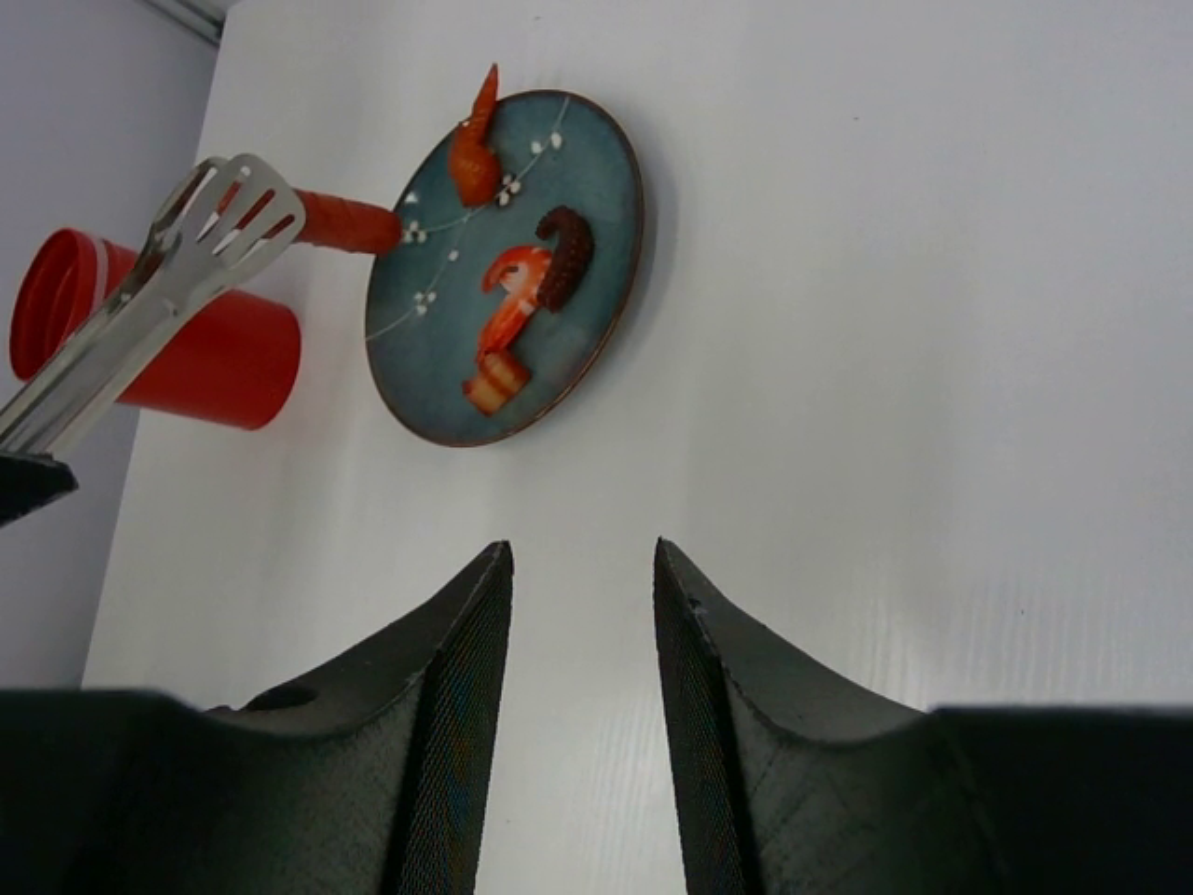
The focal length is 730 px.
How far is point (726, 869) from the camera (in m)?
0.070
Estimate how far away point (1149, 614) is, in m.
0.240
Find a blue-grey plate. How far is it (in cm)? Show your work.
Location: (565, 153)
Edges: (440, 442), (572, 93)
Apparent span = √((572 − 440)² + (442 − 93)²) = 373 px
True span ≈ 20.8 cm
Depth = focal length × true span / apparent span = 730 × 20.8 / 373 = 40.7 cm
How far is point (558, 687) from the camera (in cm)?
36.9
